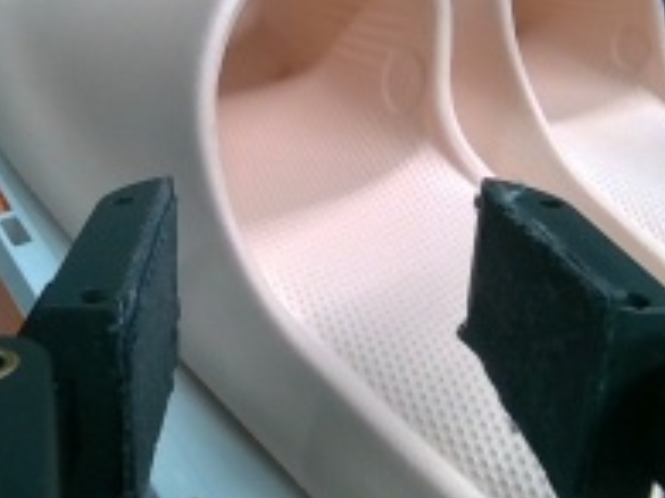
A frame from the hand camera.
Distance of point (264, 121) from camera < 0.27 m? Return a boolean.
true
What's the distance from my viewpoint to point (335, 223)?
Point (335, 223) sits about 0.170 m away.
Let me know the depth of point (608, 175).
I'd estimate 0.214 m.
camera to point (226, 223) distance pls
It's roughly 0.140 m from the lens.
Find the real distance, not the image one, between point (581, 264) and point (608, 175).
It's about 0.144 m.
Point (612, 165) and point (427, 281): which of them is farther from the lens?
The more distant is point (612, 165).
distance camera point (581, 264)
Looks like 0.081 m.
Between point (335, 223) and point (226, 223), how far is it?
approx 0.037 m
